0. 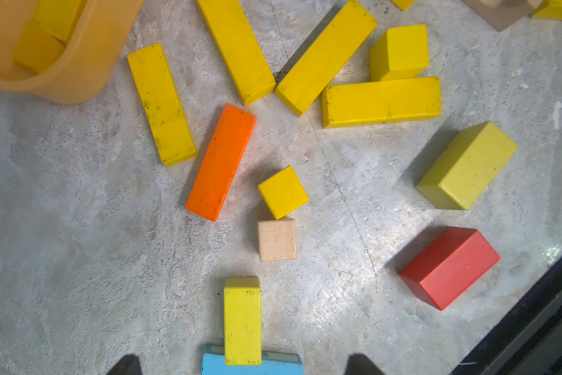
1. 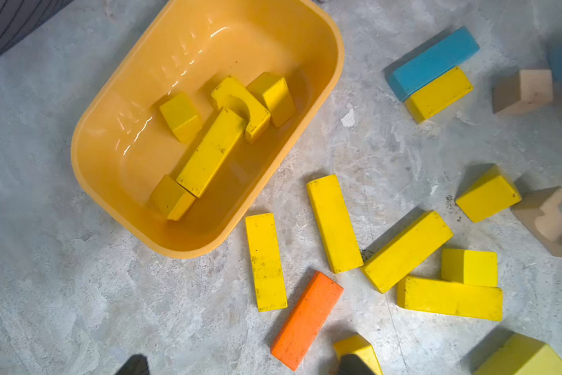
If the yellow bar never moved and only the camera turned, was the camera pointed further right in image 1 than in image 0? yes
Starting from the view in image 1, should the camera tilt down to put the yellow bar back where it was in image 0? yes
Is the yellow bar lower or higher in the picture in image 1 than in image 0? lower
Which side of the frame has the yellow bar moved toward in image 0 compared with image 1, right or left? right
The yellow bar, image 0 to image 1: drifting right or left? left
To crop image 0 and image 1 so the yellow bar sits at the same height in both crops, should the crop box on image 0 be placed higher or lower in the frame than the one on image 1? higher
